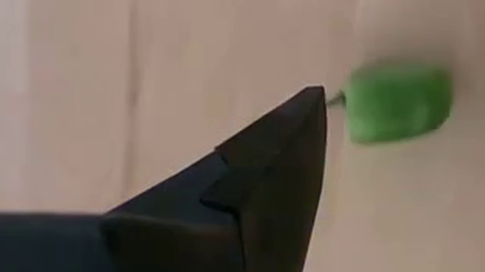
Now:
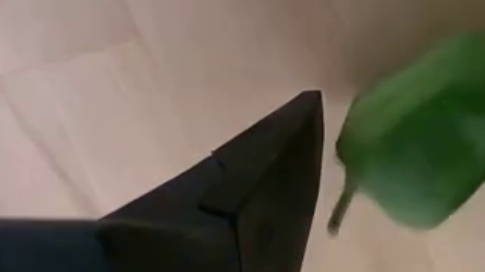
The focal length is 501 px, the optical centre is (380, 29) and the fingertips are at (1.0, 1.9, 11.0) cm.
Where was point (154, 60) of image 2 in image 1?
[238, 3]
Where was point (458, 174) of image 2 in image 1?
[398, 124]
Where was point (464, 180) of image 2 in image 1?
[398, 129]
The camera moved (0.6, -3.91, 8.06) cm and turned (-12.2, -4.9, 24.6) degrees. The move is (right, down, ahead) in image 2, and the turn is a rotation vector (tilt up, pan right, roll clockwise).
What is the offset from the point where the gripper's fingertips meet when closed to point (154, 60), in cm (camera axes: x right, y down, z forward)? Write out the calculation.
Same point in image 1: (238, 3)
Lens distortion: small
Corrected for the turn = (238, 3) rotated by (12.2, 4.9, -24.6) degrees = (259, -48)
Disparity in y = -48 - 60 = -108 px
Pixels from centre = -48 - 29 = -77 px
Depth = (focal length × move down - pixels from centre × move ahead) / disparity = (501 × (-3.91) - (-77) × 8.06) / (-108) = (-1958.91 - (-620.62)) / (-108) = -1338.29 / (-108) = 12.4 cm
Right of the camera = (x - centre x) × depth / focal length = (154 - 380) × 12.4 / 501 = -5.6 cm
Down from the camera = (y - centre y) × depth / focal length = (60 - 29) × 12.4 / 501 = 0.8 cm
From the fingertips = (right, down, depth) - fingertips = (-5.6, 0.8, 12.4) - (1.0, 1.9, 11.0) = (-6.6, -1.1, 1.4) cm
Would the fingertips close on that exact spot? no
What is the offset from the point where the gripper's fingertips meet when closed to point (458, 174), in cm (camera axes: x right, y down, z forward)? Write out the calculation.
Same point in image 1: (398, 124)
Lens distortion: small
Corrected for the turn = (398, 124) rotated by (12.2, 4.9, -24.6) degrees = (455, -5)
Disparity in y = -5 - 174 = -179 px
Pixels from centre = -5 - 29 = -34 px
Depth = (focal length × move down - pixels from centre × move ahead) / disparity = (501 × (-3.91) - (-34) × 8.06) / (-179) = (-1958.91 - (-274.04)) / (-179) = -1684.87 / (-179) = 9.4 cm
Right of the camera = (x - centre x) × depth / focal length = (458 - 380) × 9.4 / 501 = 1.5 cm
Down from the camera = (y - centre y) × depth / focal length = (174 - 29) × 9.4 / 501 = 2.7 cm
From the fingertips = (right, down, depth) - fingertips = (1.5, 2.7, 9.4) - (1.0, 1.9, 11.0) = (0.5, 0.8, -1.6) cm
Would the fingertips close on that exact spot? yes
